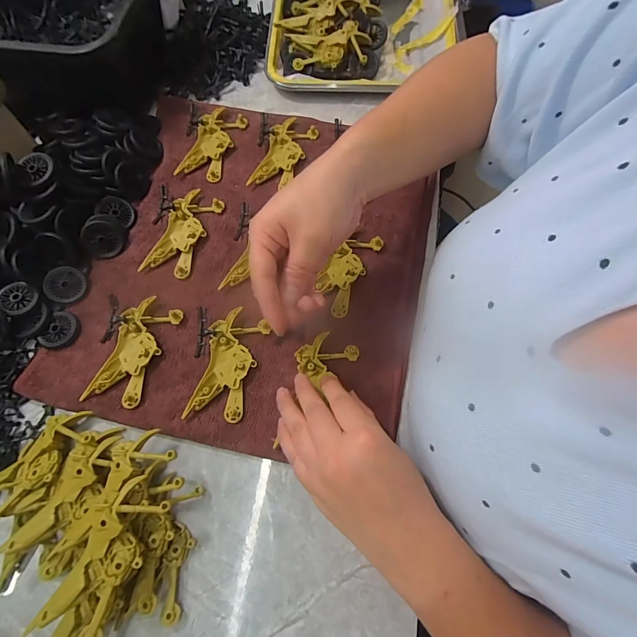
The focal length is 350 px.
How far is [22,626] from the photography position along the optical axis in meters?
0.26

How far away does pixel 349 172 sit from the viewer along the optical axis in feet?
0.82

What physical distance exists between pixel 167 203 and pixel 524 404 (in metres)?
0.38

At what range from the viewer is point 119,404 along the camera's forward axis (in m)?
0.32

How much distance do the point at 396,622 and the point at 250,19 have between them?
26.98 inches

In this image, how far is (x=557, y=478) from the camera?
0.18 meters

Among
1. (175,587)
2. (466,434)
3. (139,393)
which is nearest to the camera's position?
(466,434)

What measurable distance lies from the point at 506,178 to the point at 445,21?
320mm

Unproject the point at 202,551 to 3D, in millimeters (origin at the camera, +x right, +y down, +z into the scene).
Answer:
(-92, 185, 281)

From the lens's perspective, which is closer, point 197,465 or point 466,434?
point 466,434

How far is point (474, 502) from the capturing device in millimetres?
222

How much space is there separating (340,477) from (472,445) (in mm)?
86

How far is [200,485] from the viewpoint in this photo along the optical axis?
297mm

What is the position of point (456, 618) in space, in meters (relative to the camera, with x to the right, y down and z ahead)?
(0.082, 0.179, 0.210)

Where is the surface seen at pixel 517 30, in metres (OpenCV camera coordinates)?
(0.162, -0.234, 0.287)

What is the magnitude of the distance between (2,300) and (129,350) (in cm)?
13.3

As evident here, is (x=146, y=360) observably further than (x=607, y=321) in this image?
Yes

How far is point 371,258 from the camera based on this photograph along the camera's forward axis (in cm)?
36.7

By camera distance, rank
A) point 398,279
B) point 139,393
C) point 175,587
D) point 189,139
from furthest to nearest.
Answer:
1. point 189,139
2. point 398,279
3. point 139,393
4. point 175,587

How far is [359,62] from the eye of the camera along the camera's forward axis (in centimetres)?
44.9

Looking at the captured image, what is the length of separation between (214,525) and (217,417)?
0.277 feet

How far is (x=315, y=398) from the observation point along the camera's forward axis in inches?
10.75

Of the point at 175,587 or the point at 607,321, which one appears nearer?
the point at 607,321
